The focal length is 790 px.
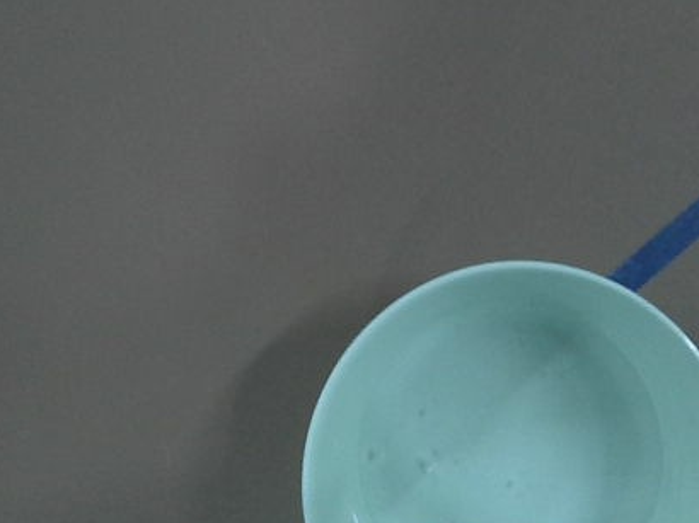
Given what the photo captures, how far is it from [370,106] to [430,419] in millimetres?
105

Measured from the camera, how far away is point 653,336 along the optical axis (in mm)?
213

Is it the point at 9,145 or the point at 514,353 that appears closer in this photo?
the point at 514,353

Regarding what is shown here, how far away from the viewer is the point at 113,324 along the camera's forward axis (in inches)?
10.61

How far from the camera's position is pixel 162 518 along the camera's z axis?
10.43 inches

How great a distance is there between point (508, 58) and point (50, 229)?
163 millimetres

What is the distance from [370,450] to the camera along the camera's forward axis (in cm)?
25.0

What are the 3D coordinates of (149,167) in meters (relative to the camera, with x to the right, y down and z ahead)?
(-0.066, -0.031, 0.270)

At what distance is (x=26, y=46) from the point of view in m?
0.28

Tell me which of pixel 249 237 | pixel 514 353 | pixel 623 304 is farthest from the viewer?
pixel 249 237

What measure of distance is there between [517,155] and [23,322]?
173 mm

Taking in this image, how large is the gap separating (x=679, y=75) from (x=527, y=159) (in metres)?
0.06

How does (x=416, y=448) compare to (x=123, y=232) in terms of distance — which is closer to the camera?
(x=416, y=448)

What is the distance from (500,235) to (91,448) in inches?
6.00

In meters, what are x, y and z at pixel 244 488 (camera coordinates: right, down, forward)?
(-0.034, 0.074, 0.262)

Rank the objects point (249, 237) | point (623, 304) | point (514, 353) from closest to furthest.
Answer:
point (623, 304), point (514, 353), point (249, 237)

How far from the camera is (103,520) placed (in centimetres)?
26.7

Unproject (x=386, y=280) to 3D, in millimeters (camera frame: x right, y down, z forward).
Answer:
(12, 6, 260)

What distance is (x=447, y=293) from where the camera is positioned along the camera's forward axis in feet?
0.72

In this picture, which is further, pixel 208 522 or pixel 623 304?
pixel 208 522

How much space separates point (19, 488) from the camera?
27.1cm

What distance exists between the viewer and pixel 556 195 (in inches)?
10.03

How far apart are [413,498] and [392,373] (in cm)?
4.1
